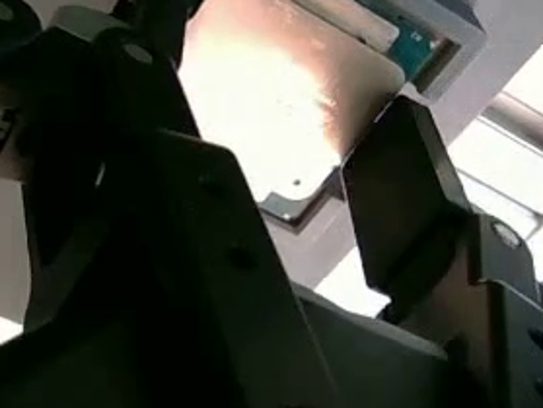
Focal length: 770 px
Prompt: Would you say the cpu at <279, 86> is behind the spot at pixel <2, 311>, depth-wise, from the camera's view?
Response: No

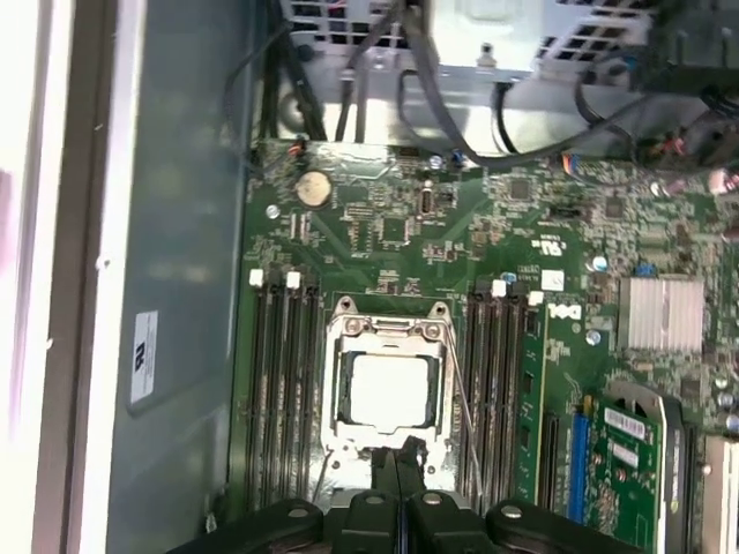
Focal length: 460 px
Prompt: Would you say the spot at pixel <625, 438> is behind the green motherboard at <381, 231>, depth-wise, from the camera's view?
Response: No

